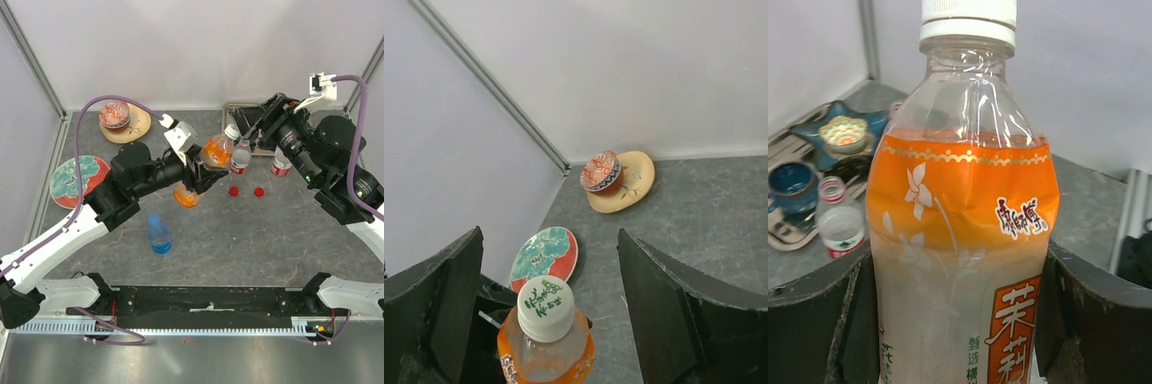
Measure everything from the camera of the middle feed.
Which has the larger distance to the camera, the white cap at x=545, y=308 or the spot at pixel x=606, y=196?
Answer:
spot at pixel x=606, y=196
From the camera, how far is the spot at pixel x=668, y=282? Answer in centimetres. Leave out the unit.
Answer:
8.6
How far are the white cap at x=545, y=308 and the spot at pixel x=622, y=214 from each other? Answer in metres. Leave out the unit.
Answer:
0.659
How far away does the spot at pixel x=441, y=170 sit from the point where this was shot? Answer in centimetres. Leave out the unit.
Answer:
79.1
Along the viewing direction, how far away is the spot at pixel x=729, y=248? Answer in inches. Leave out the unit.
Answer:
23.6
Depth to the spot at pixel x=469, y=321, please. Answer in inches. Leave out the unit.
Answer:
4.8
